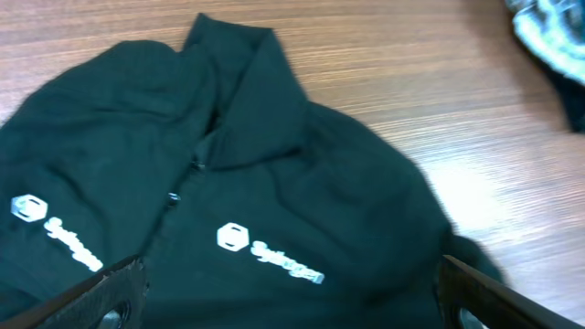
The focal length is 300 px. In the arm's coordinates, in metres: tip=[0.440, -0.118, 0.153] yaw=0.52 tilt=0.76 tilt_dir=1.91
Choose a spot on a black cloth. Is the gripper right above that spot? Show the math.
Black cloth: pixel (192, 123)
Where the gripper would land: (259, 259)
Error right in the image ≈ -0.062 m
Error up in the image ≈ 0.107 m
Image right, in the arm's axes = (cos(yaw), sin(yaw)) = (cos(0.52), sin(0.52)) = (0.868, 0.497)
Image up, in the arm's axes = (-sin(yaw), cos(yaw)) = (-0.497, 0.868)
Move = error right × image right + error up × image up = -0.062 × (0.868, 0.497) + 0.107 × (-0.497, 0.868) = (-0.107, 0.062) m
Target = tip + move = (0.440, -0.118) + (-0.107, 0.062) = (0.333, -0.056) m
Length of the move = √((-0.107)² + 0.062²) = 0.124 m
Lined up (within 0.02 m)? 0.124 ≥ 0.02, so no
